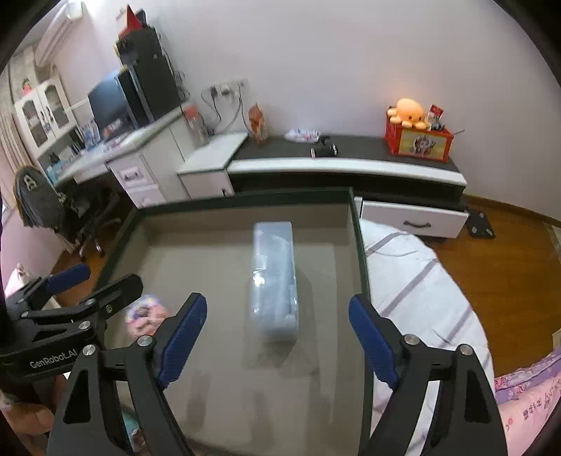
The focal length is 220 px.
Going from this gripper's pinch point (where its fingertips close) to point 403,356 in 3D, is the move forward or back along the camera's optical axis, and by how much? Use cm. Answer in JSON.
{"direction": "back", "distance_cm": 6.5}

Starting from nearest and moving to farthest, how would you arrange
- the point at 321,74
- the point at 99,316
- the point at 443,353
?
1. the point at 443,353
2. the point at 99,316
3. the point at 321,74

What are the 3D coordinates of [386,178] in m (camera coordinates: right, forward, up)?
(0.487, 0.842, 0.274)

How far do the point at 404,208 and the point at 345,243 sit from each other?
83.6 centimetres

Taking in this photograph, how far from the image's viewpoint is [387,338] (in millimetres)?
73

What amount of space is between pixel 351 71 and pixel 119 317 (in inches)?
48.94

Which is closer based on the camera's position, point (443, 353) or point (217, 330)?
point (443, 353)

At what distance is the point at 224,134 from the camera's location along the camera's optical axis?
1.23 meters

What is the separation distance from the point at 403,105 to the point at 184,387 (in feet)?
3.77

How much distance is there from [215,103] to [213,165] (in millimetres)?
441

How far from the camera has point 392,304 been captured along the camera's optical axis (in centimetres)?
17.6

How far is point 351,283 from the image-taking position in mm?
197

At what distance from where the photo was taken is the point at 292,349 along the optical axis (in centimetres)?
16.8

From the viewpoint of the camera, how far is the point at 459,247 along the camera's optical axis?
917 mm

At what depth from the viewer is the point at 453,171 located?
75.0 centimetres

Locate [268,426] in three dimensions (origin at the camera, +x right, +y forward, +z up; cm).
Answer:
(-0.6, 12.6, -14.9)

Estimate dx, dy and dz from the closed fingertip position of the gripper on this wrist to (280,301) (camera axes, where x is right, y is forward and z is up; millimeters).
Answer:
(2, 8, -3)

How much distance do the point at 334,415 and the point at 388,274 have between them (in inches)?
5.63

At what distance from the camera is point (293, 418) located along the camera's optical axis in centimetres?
12.8

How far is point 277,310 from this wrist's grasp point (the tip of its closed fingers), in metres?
0.01

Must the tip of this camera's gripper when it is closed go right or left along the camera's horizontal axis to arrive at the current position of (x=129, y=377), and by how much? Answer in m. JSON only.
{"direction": "left", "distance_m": 0.051}

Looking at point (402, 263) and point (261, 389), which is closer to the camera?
point (261, 389)

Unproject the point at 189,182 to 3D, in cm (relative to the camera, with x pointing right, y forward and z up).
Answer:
(-48.1, 109.7, 31.8)

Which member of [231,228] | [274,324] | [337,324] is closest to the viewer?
[274,324]

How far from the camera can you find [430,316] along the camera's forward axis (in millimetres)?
157

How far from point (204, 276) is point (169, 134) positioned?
105.4cm

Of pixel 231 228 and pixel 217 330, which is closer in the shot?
pixel 217 330
